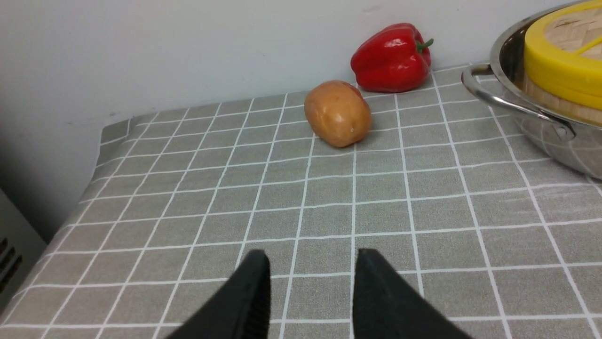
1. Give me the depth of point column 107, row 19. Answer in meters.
0.53 m.
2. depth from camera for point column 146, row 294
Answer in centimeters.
It's about 34 cm away.
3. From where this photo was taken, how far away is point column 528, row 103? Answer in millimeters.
About 321 mm.
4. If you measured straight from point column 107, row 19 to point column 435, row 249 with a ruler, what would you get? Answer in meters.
I get 0.47 m.
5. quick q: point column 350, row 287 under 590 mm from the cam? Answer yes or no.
Yes.
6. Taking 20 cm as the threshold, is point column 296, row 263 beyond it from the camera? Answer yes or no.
Yes.
